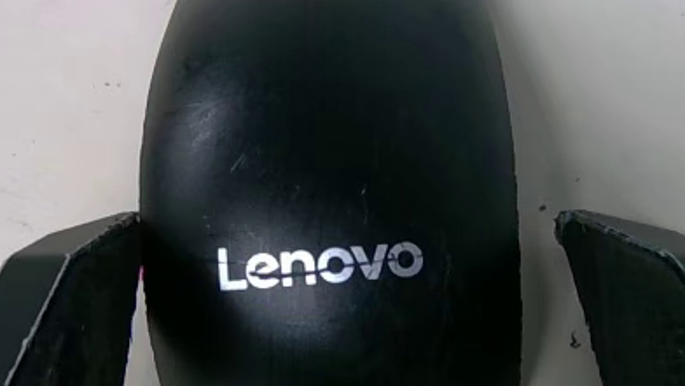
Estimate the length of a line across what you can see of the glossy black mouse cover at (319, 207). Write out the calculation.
True span: about 5.3 cm
Endpoints: (141, 214), (513, 200)
Apparent span = sqrt((513 - 141)^2 + (214 - 200)^2) = 372 px
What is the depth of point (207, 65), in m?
0.105
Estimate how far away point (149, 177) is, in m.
0.104
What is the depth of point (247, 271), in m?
0.087
